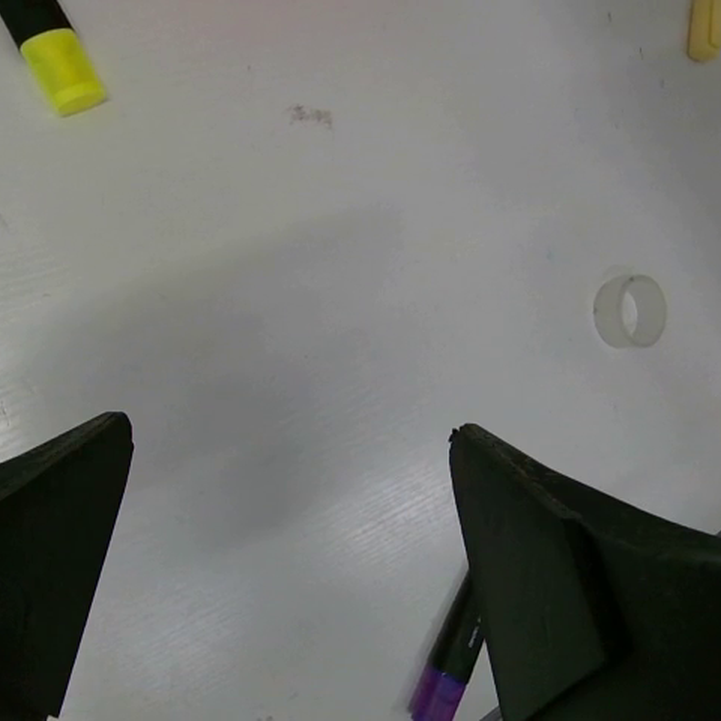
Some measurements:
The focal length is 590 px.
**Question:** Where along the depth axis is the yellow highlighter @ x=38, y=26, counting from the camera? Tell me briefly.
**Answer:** 270 millimetres or so.

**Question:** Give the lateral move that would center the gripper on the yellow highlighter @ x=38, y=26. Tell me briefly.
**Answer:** 122 millimetres to the left, more or less.

